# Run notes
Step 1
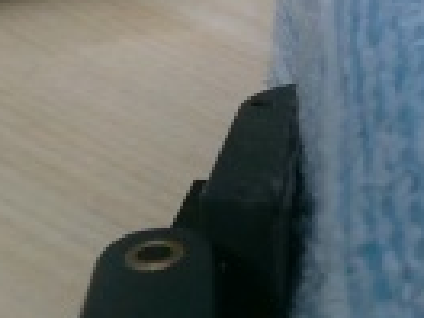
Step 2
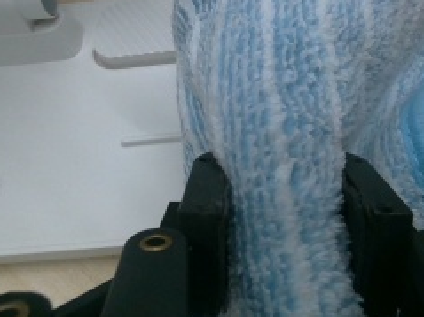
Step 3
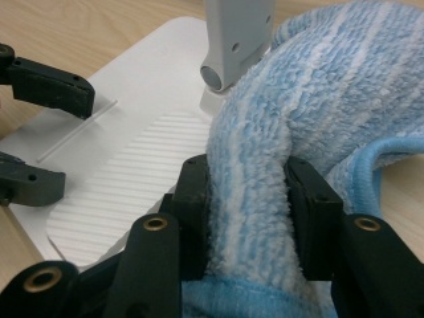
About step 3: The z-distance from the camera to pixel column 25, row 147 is 16.6 cm.
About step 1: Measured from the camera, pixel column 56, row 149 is 14.2 cm away.
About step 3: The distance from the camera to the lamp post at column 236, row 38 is 12.1 cm.
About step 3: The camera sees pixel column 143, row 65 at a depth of 19.3 cm.
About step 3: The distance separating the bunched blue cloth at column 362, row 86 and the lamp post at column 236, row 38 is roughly 5.6 cm.
